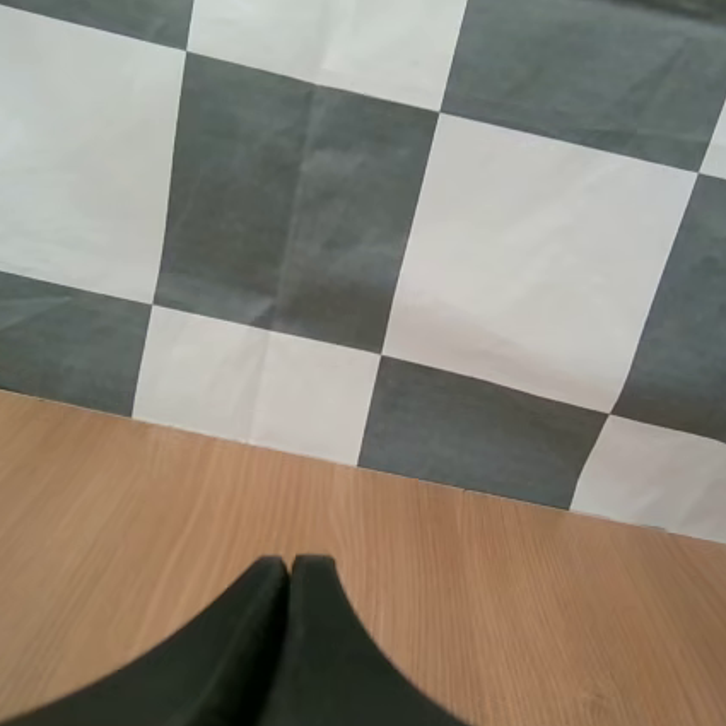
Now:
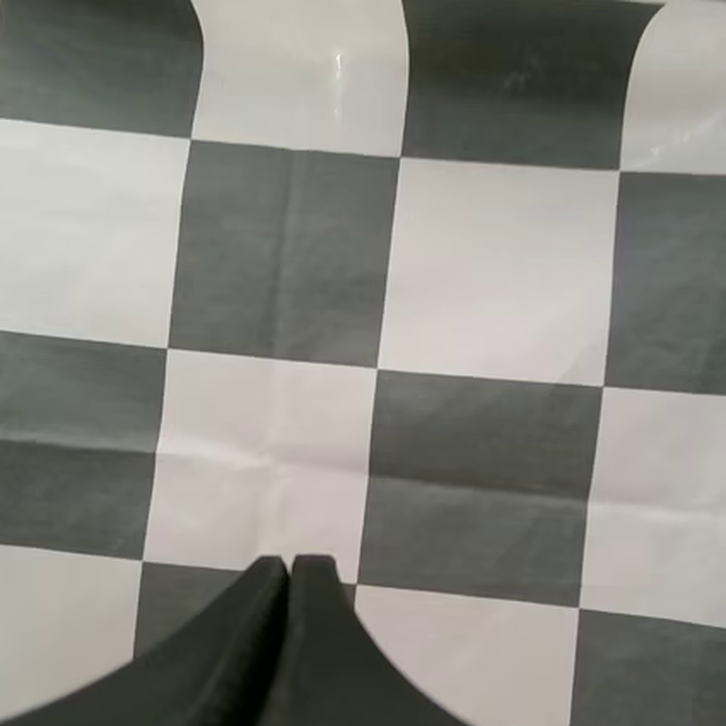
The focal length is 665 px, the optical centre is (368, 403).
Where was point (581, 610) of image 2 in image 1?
[701, 176]
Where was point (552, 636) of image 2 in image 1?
[657, 203]
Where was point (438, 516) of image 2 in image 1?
[554, 36]
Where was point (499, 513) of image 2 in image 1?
[632, 39]
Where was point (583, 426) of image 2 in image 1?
out of view
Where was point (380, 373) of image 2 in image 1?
out of view
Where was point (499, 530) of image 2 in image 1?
[626, 62]
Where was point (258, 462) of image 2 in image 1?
out of view
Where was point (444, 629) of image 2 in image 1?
[535, 180]
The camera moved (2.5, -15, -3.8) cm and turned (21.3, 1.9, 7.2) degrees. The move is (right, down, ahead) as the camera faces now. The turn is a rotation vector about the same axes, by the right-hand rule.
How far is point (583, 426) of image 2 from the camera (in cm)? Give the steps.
In image 1: out of view, so can't triangulate
Estimated depth ~ 45.6 cm
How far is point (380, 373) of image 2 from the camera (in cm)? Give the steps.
In image 1: out of view, so can't triangulate
Estimated depth ~ 47.4 cm
